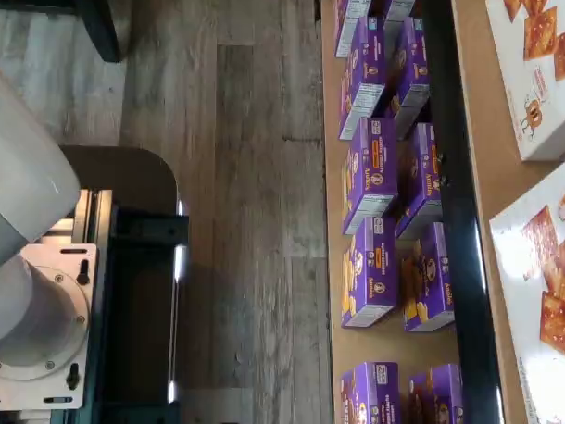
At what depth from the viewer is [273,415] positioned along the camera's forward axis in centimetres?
93.5

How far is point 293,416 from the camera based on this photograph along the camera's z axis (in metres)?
0.937

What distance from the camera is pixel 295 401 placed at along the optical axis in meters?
0.942

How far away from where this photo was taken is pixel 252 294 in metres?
0.997

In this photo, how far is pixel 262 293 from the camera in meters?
0.999
